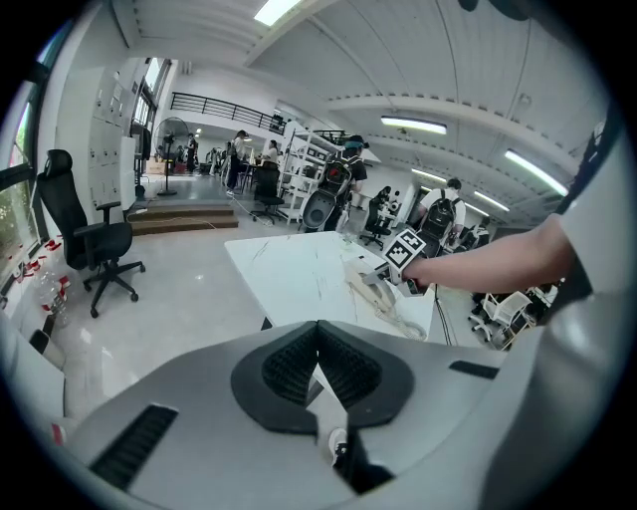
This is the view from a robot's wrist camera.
The distance between the lens and the spot at pixel (410, 185) is 4.15 m.
The distance between the lens and the spot at pixel (346, 304) is 0.43 m.
The distance between the lens and the spot at pixel (249, 333) is 0.95 m.
The distance between the lens and the spot at pixel (190, 305) is 0.94 m.
The distance between the lens and the spot at pixel (444, 160) is 3.02 m.
